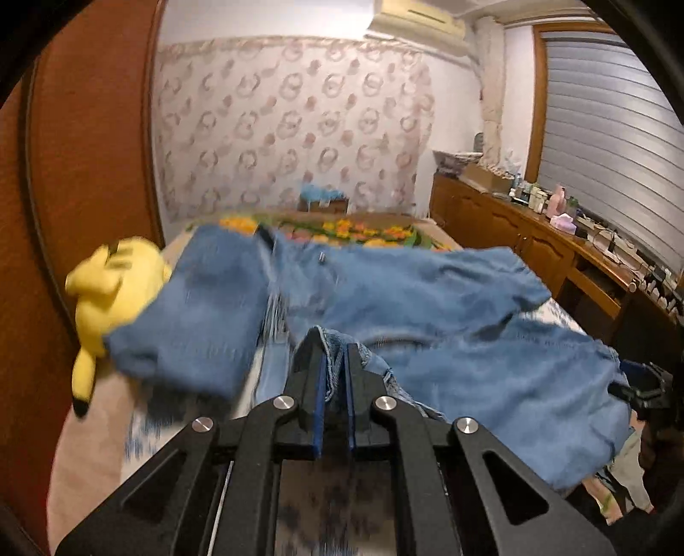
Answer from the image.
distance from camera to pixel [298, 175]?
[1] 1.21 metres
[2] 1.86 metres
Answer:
2
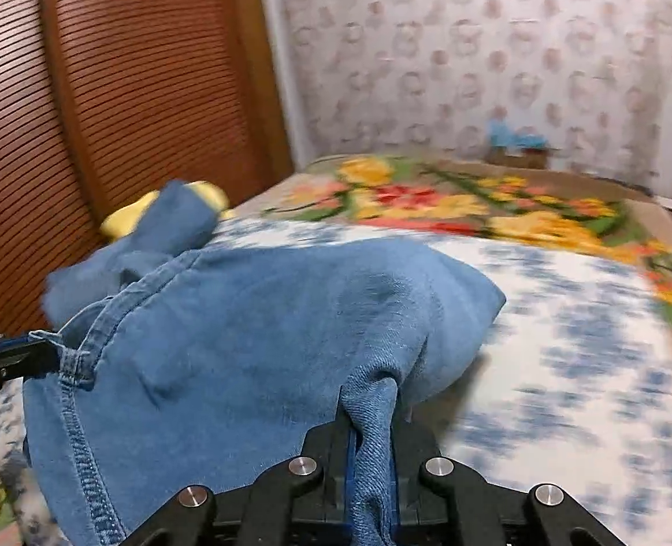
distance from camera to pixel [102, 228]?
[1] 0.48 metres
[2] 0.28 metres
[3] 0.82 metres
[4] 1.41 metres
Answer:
3
